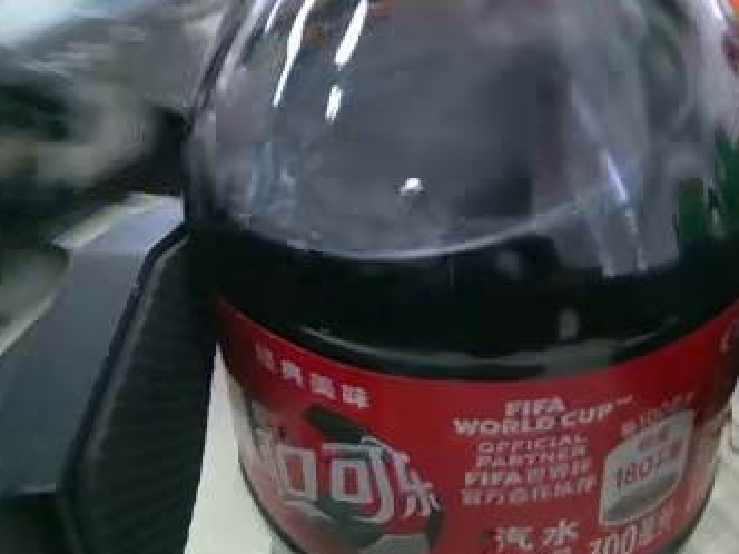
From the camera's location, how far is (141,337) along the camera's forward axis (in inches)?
2.78

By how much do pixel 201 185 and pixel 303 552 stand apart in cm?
4.0

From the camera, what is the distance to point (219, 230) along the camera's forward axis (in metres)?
0.074

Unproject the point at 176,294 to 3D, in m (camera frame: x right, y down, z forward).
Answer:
(-0.017, 0.001, 0.079)

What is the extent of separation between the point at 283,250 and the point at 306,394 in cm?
1.3

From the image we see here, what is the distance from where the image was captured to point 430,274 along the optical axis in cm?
6.5

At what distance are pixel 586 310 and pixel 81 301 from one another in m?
0.040

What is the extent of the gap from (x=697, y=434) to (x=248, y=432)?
0.136 ft

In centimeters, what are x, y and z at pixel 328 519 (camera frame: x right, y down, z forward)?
(-0.4, 2.2, 8.4)

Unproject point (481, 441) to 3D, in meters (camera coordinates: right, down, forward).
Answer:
(0.009, 0.013, 0.071)

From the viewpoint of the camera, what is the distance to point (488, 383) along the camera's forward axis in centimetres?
6.8

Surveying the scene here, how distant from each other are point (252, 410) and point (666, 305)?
0.038m

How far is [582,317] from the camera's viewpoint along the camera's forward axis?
0.066 metres

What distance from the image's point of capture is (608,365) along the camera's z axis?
6.9 centimetres

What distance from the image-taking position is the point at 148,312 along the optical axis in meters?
0.073

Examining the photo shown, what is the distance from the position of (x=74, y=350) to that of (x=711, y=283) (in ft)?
0.162

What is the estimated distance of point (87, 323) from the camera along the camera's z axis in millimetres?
70

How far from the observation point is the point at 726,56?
0.072 m
